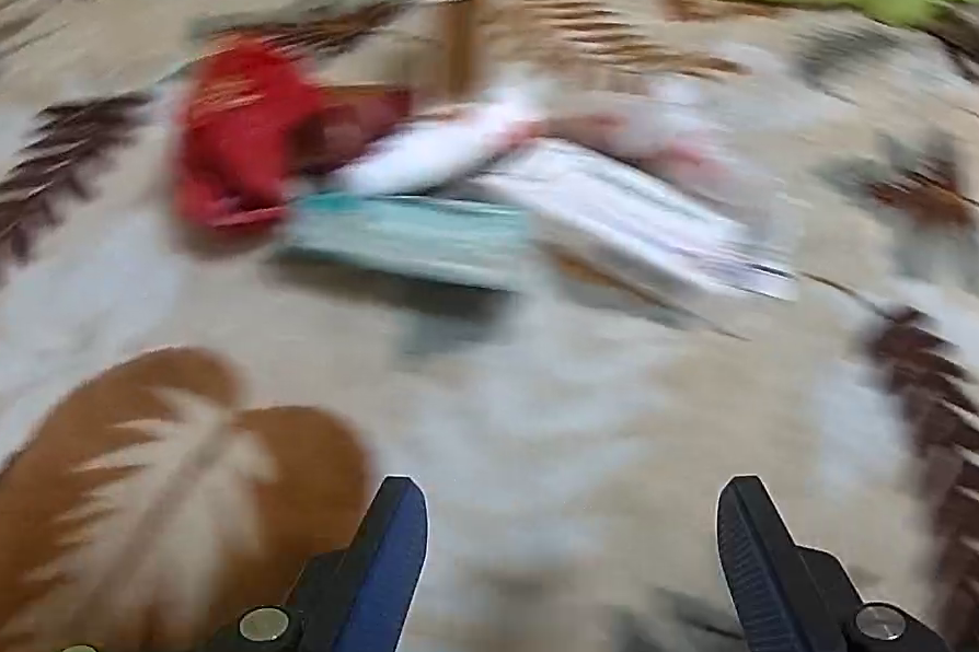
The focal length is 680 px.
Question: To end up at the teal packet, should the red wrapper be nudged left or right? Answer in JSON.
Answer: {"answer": "right"}

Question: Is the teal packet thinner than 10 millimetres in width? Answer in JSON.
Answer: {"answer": false}

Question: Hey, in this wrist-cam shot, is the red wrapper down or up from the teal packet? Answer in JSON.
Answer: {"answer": "up"}

